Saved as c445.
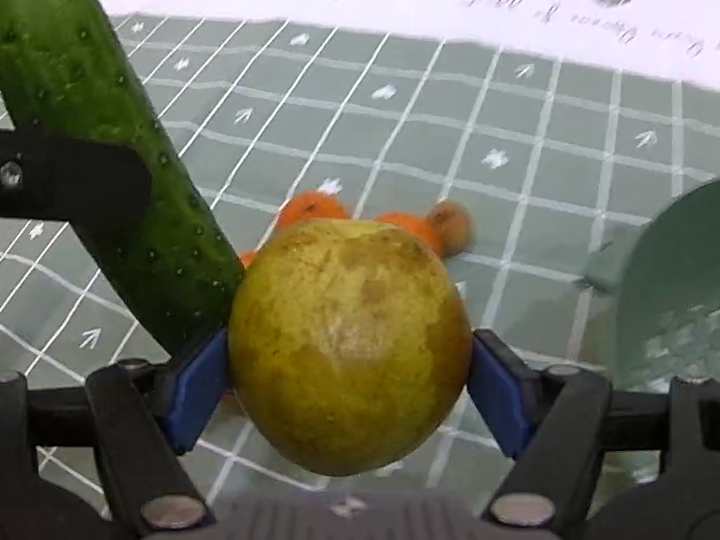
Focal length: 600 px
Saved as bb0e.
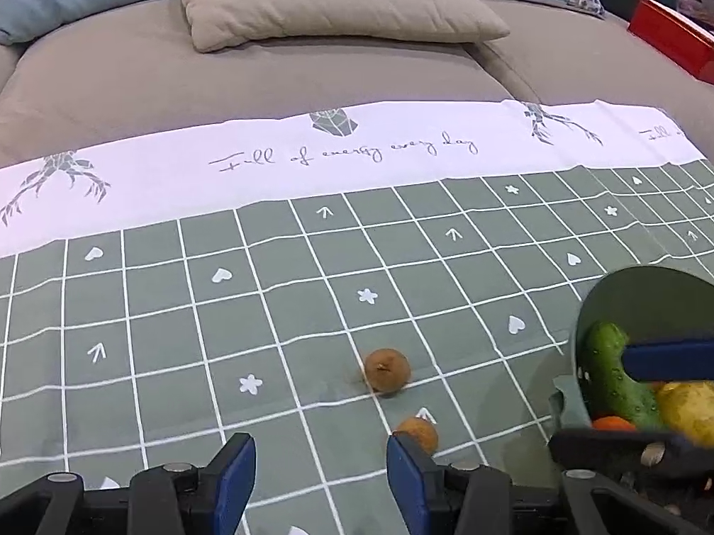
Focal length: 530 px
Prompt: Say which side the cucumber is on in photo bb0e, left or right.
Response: right

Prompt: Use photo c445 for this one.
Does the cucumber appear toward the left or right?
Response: left

